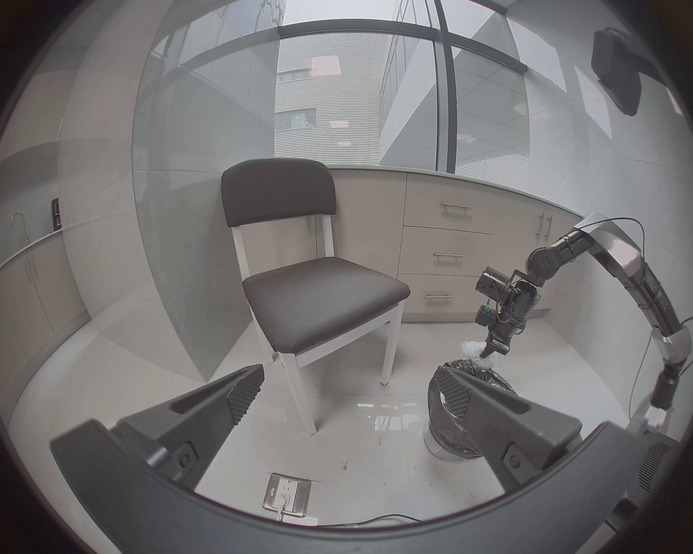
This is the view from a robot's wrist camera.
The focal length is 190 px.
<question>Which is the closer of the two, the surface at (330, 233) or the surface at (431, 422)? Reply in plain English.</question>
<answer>The nearer one is the surface at (431, 422).</answer>
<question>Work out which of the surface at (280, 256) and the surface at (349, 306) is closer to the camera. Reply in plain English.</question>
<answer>The surface at (349, 306).</answer>
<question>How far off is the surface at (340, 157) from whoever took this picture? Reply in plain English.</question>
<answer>It's about 1235mm away.</answer>
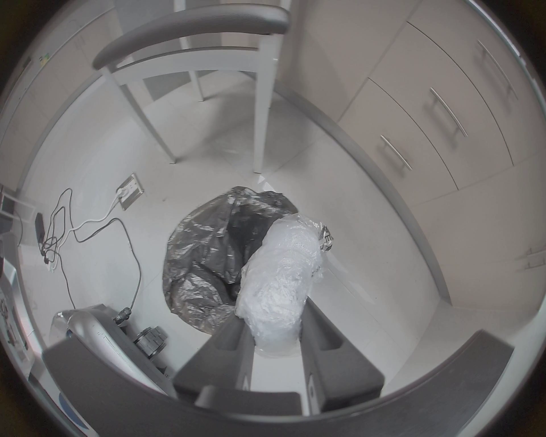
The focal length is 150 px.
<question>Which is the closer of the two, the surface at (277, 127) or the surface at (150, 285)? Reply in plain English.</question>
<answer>The nearer one is the surface at (150, 285).</answer>
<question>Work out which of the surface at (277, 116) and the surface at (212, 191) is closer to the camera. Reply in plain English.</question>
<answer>The surface at (212, 191).</answer>
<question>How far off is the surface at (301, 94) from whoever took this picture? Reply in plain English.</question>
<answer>It's about 499mm away.</answer>
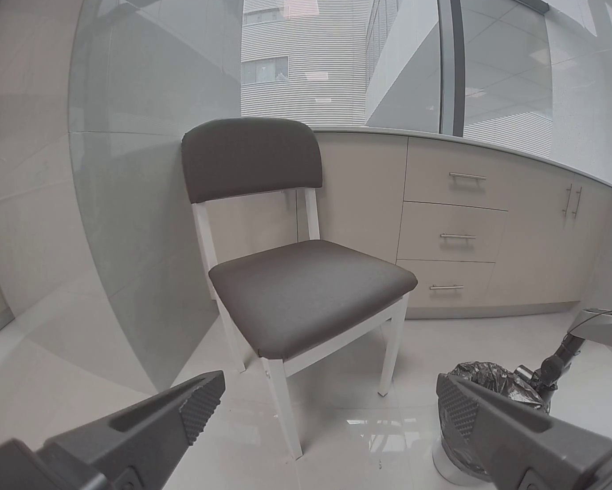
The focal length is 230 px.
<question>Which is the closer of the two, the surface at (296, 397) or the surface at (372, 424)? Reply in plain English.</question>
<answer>The nearer one is the surface at (372, 424).</answer>
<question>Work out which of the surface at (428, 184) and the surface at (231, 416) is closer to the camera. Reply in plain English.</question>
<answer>The surface at (231, 416).</answer>
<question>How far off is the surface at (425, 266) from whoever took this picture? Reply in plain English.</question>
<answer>It's about 824mm away.</answer>
